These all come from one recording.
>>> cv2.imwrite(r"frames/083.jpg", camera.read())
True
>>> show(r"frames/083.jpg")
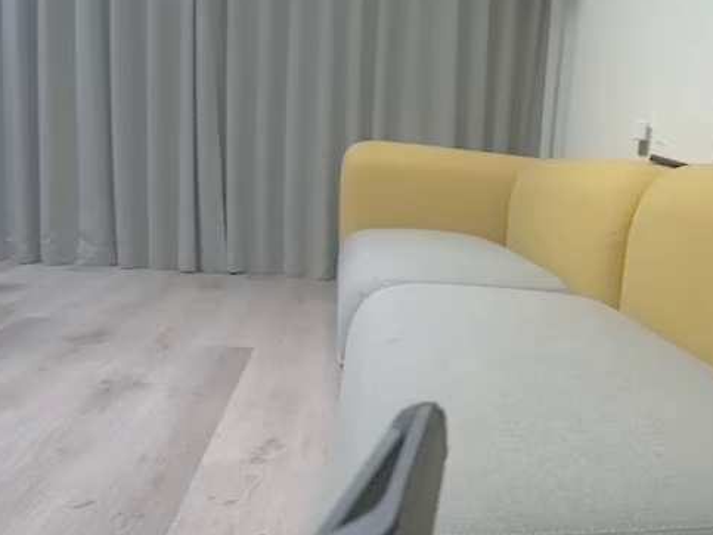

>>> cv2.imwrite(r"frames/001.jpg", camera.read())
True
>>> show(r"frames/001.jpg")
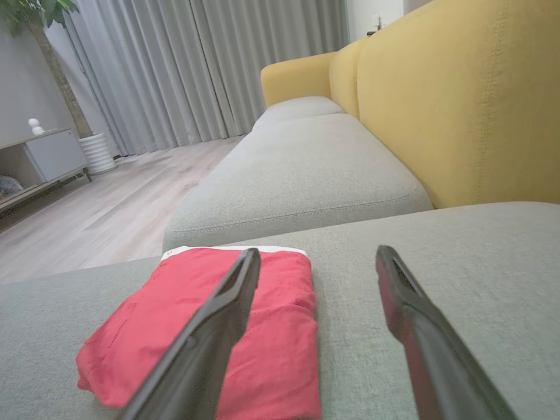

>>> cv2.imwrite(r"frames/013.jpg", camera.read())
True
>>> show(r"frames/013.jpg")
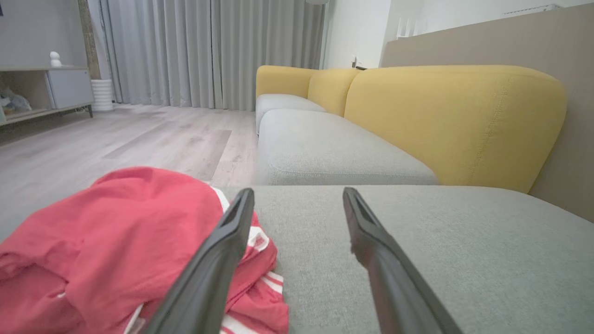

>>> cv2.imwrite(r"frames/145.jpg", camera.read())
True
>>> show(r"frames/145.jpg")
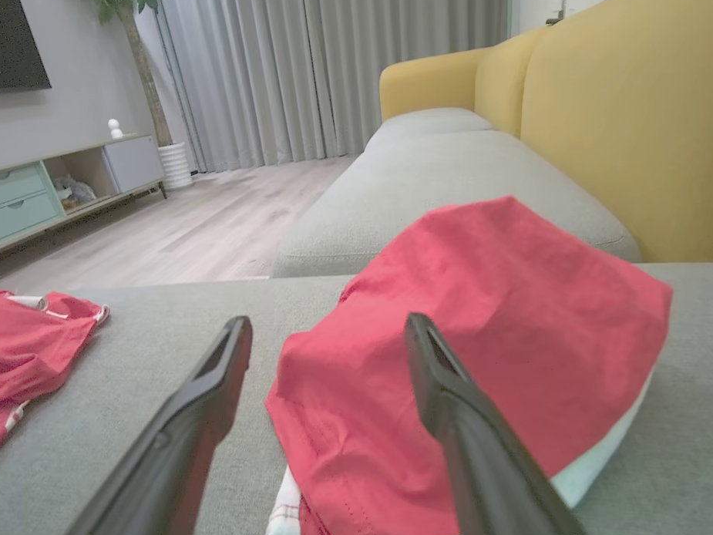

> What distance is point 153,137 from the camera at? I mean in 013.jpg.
6.0ft or so.
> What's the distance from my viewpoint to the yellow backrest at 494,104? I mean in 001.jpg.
Its depth is about 1.4ft.
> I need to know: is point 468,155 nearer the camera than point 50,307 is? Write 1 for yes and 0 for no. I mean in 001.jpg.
0
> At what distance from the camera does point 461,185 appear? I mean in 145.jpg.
2.4ft, roughly.
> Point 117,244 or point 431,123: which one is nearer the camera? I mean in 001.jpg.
Point 431,123.
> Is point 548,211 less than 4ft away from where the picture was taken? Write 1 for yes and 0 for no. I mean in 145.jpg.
1
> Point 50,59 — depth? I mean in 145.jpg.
Its depth is about 7.6ft.
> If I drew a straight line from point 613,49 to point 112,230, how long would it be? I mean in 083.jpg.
Roughly 7.5ft.
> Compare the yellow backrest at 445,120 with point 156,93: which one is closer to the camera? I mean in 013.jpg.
It's the yellow backrest at 445,120.
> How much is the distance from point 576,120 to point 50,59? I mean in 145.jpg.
Around 9.9ft.
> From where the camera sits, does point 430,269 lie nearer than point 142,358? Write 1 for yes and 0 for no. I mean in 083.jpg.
1
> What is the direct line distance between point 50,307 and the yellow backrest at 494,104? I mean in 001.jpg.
I get 2.1ft.
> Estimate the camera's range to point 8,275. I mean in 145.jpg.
Depth: 5.7ft.
